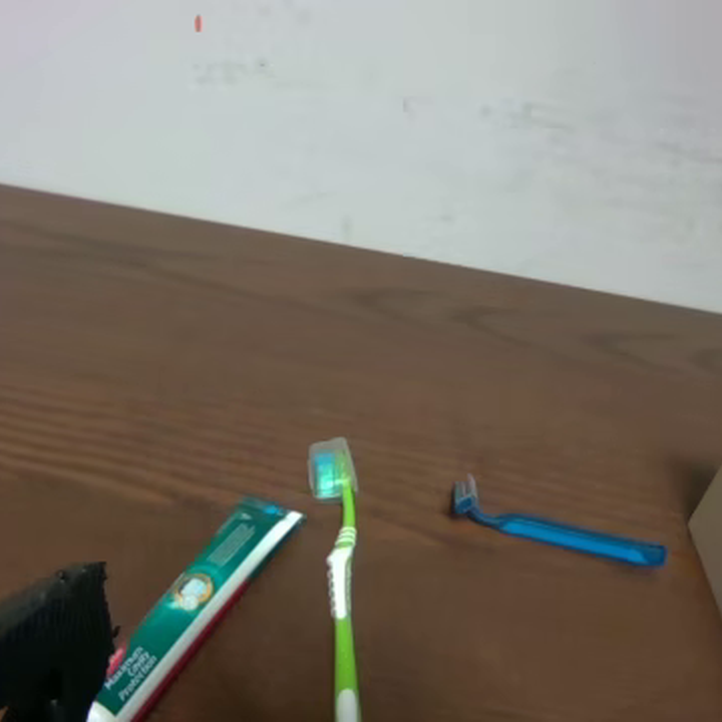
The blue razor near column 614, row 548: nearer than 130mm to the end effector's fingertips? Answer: No
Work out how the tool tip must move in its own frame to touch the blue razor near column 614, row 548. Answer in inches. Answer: Right by 4.1in, down by 6.2in and forward by 7.3in
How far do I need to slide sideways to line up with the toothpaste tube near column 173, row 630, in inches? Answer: Left by 3.4in
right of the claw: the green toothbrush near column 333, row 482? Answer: No
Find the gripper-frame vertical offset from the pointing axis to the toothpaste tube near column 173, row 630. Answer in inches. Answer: Down by 4.8in
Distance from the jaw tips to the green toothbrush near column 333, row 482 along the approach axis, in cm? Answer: 20.0cm
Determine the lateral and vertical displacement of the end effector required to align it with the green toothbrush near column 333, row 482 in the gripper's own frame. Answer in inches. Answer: Left by 1.5in and down by 5.1in
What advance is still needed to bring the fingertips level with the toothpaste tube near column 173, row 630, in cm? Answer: 10.1cm
